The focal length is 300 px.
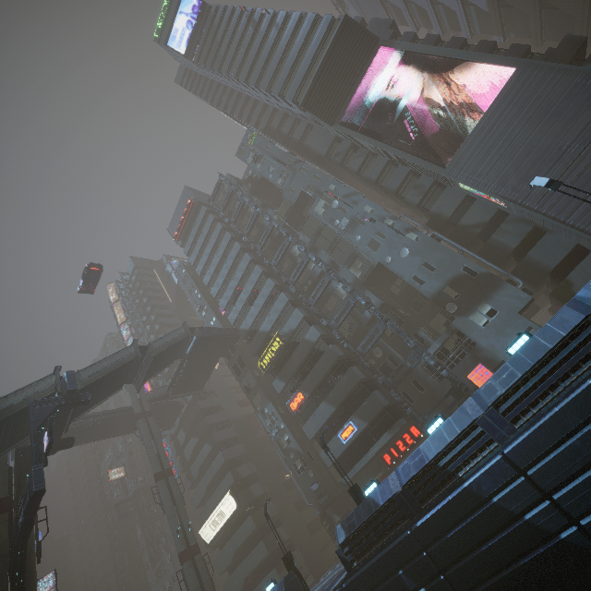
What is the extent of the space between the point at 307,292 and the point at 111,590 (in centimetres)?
9121

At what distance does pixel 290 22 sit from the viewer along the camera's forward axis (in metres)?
36.0

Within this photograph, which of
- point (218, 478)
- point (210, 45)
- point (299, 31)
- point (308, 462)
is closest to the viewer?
point (308, 462)

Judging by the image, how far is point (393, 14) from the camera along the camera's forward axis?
196 feet

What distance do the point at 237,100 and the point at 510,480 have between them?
205ft

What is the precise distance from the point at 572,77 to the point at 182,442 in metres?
62.3

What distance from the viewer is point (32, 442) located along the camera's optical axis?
60.8 feet

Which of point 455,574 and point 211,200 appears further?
point 211,200

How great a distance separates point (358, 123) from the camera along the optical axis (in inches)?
2002

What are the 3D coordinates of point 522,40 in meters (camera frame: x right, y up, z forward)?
(54.61, 61.51, 71.19)

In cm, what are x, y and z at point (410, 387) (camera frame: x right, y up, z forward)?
(1051, -840, 2702)

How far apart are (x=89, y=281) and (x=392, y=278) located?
3551 centimetres

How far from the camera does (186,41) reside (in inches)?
2082

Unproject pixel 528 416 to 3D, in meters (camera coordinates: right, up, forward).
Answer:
(9.49, -4.94, 12.02)

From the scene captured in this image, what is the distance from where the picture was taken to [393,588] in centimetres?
1441

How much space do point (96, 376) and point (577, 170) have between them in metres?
39.4

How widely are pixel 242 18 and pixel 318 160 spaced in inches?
1004

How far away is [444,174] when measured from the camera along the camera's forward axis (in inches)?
992

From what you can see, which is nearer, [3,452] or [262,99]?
[3,452]

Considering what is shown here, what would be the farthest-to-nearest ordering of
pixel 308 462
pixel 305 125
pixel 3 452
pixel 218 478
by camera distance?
pixel 218 478
pixel 305 125
pixel 308 462
pixel 3 452

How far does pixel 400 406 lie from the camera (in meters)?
27.4

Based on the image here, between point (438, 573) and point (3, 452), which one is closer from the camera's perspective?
point (438, 573)

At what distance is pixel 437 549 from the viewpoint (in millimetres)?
13344
